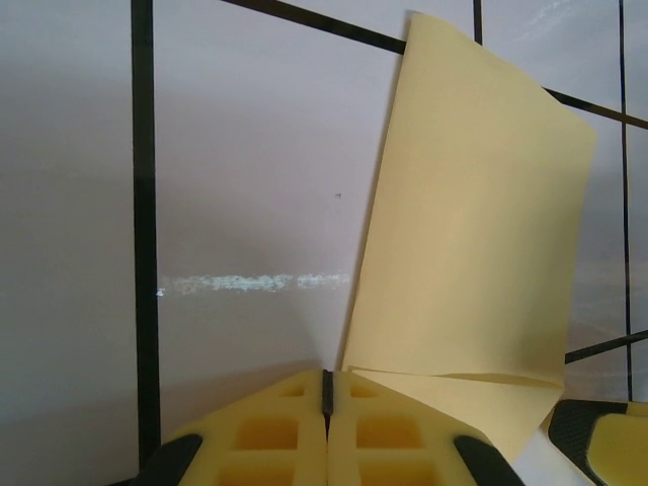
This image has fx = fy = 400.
Weighing the spot at pixel (348,402) against the spot at pixel (544,455) for camera distance, the nearer is the spot at pixel (348,402).
Looking through the camera, the spot at pixel (361,20) is about 0.104 m away.
The photo places the spot at pixel (142,181) at a depth of 0.077 m.
The camera is separated from the spot at pixel (419,42) by 0.114 m.
Comparing the spot at pixel (605,94) and the spot at pixel (159,437), the more distant object is the spot at pixel (605,94).
As the crow flies, the spot at pixel (544,455) to the spot at pixel (605,94) is 0.150 m.
